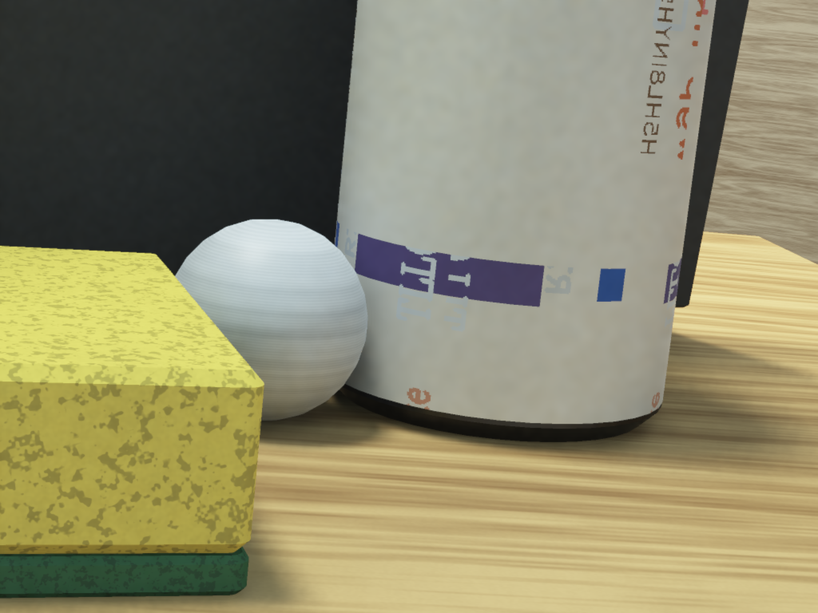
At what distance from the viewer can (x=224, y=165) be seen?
0.383 meters

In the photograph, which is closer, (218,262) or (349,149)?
(218,262)

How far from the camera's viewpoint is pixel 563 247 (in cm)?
32.6

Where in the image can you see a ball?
(282, 308)

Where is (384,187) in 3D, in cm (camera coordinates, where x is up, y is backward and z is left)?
(2.4, -33.5, 0.5)

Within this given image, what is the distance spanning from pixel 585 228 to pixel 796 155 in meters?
2.421

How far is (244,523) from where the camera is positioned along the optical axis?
0.777 feet

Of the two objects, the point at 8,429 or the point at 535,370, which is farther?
the point at 535,370

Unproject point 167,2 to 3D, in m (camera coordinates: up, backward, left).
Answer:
(0.066, -0.365, 0.052)

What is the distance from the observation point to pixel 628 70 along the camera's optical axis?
0.323 m

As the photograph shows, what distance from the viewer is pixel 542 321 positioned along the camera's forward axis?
32.8cm

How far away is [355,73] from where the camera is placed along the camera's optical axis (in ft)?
1.138

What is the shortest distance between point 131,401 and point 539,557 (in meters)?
0.077

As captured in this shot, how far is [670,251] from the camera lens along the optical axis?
0.343 meters

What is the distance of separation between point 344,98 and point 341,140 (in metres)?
0.010

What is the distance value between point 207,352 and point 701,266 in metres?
0.386

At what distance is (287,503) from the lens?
28.4 centimetres

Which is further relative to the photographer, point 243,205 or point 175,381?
point 243,205
